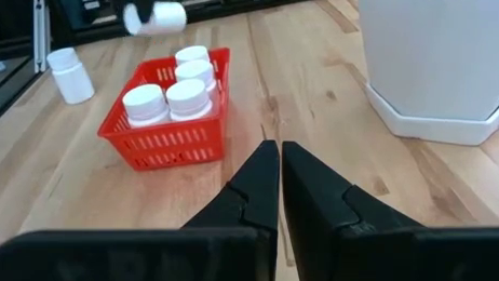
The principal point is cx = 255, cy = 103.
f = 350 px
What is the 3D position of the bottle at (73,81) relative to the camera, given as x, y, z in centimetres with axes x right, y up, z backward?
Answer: (-24.6, 2.4, -48.0)
